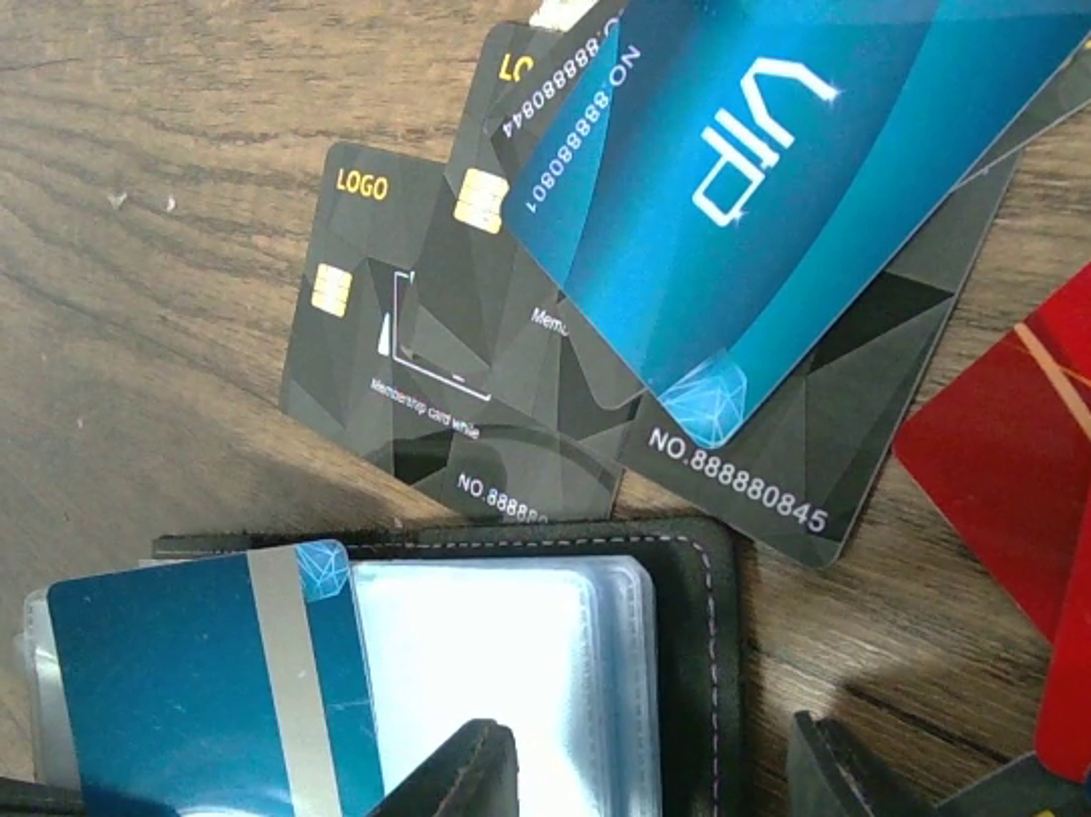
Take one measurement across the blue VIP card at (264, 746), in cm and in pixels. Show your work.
True span ≈ 5.4 cm
Edges: (81, 779), (373, 727)
Apparent span = √((373 − 81)² + (779 − 727)²) = 297 px
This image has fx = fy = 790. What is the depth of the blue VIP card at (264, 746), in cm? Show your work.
Depth = focal length × true span ÷ apparent span = 790 × 5.4 ÷ 297 = 14.4 cm
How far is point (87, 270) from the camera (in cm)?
21.1
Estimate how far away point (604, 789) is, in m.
0.101
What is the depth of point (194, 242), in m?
0.179
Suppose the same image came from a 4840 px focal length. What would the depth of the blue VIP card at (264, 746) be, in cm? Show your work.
Depth = focal length × true span ÷ apparent span = 4840 × 5.4 ÷ 297 = 88.0 cm
